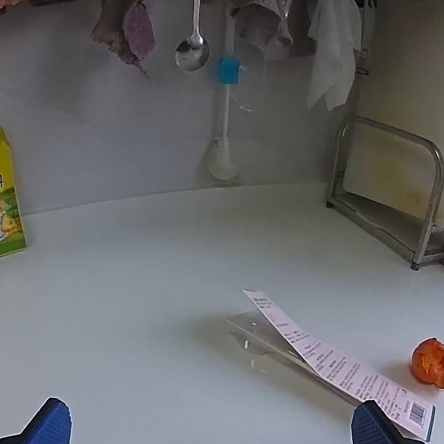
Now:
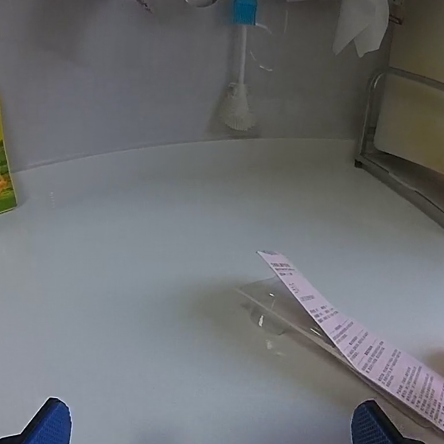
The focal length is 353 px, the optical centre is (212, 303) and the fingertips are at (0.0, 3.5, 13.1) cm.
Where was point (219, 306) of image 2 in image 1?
[211, 333]
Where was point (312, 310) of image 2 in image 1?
[286, 334]
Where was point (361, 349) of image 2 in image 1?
[327, 363]
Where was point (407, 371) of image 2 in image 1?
[365, 379]
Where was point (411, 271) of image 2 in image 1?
[372, 298]
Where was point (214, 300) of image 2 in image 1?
[205, 329]
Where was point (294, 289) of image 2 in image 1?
[271, 319]
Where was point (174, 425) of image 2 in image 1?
[172, 436]
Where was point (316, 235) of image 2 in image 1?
[291, 272]
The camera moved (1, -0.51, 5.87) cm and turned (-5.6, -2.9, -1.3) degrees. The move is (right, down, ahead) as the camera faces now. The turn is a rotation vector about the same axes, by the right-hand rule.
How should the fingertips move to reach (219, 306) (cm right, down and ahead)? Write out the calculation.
In image 1: (211, 333)
Lens distortion: too large to triangulate
Estimated depth ≈ 25.1 cm
Right of the camera = (x - centre x) · depth / focal length = (219 - 212) · 25.1 / 353 = 0.5 cm
Down from the camera = (y - centre y) · depth / focal length = (306 - 303) · 25.1 / 353 = 0.2 cm
Offset = (right, down, depth) - fingertips = (0.5, 0.2, 25.1) - (0.0, 3.5, 13.1) = (0.5, -3.3, 12.0) cm
Between the fingers? no
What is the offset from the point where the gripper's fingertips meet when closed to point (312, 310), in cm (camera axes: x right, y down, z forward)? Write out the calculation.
In image 1: (286, 334)
Lens distortion: small
Without the rotation = (286, 334) rotated by (5.6, 2.9, 1.3) degrees = (304, 301)
Shift in y = 301 - 310 = -9 px, too small to triangulate
Estimated depth ≈ 20.7 cm
Right of the camera ≈ 6.1 cm
Down from the camera ≈ 0.4 cm
Offset = (right, down, depth) - fingertips = (6.1, 0.4, 20.7) - (0.0, 3.5, 13.1) = (6.1, -3.1, 7.6) cm
Between the fingers? no
